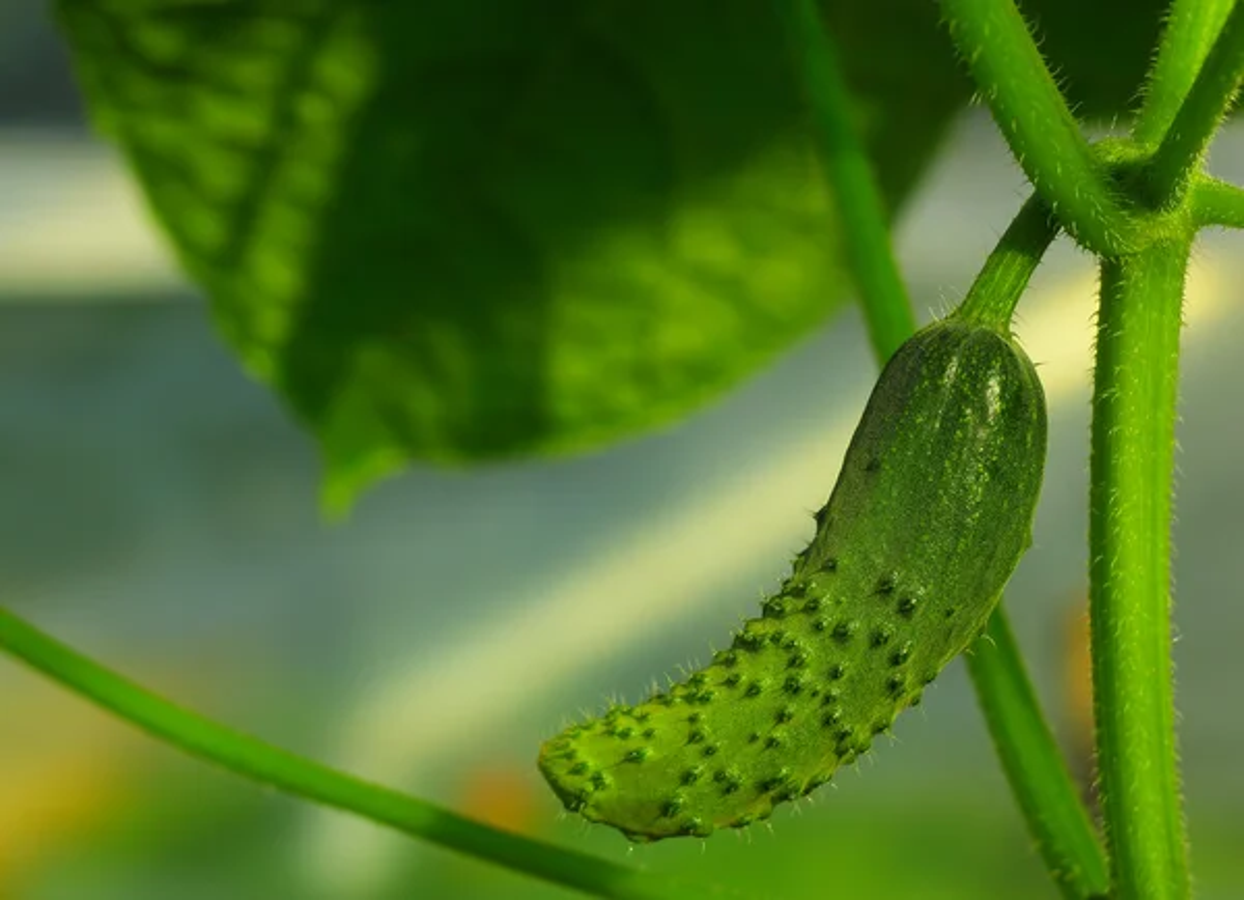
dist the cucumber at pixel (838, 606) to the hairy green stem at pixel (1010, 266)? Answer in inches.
2 in

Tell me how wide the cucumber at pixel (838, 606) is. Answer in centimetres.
2 cm

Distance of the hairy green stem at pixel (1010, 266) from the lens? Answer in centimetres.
29 cm

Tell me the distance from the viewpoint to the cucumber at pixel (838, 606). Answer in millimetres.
283 mm

